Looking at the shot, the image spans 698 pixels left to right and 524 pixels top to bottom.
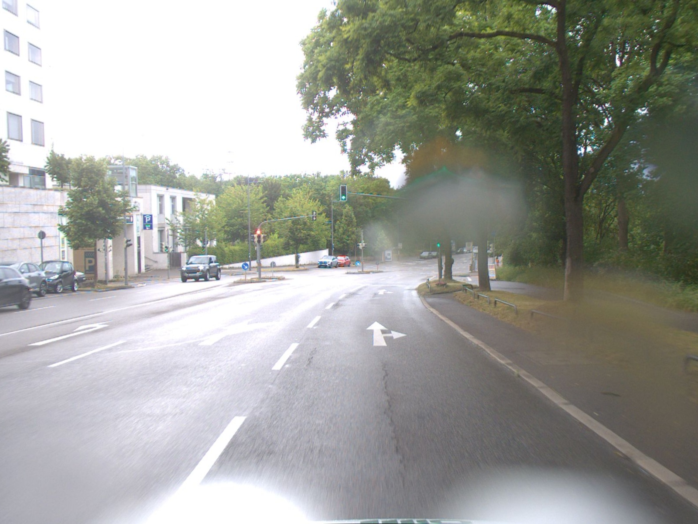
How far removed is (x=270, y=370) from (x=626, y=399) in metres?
4.81

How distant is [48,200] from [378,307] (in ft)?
112

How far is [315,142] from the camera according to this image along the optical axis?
28.7 m

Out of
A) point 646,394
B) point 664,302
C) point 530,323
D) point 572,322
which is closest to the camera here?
point 646,394

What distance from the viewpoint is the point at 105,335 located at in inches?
586

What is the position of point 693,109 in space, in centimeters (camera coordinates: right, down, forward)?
(1106, -466, 2215)

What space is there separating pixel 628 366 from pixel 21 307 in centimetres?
2049

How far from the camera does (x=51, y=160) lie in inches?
2424

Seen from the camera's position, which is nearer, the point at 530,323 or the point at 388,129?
the point at 530,323

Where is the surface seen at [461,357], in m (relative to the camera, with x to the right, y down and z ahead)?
(1.82, 1.47, 11.32)

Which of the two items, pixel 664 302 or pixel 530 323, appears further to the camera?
pixel 664 302

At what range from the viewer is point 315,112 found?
94.0ft

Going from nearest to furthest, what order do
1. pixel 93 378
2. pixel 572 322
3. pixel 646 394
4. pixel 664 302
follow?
1. pixel 646 394
2. pixel 93 378
3. pixel 572 322
4. pixel 664 302

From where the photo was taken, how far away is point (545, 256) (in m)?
37.3

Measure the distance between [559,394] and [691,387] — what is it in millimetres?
1433

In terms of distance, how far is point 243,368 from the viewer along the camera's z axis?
33.2 feet

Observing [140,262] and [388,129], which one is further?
[140,262]

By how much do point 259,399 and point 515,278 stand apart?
35.1m

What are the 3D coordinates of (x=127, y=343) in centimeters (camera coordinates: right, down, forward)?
(-416, 145, 1346)

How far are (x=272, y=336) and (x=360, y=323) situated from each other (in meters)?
3.66

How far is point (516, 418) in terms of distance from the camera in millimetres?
6889

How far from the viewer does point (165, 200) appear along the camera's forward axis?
7933 cm

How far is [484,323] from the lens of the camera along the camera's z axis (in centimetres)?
1693
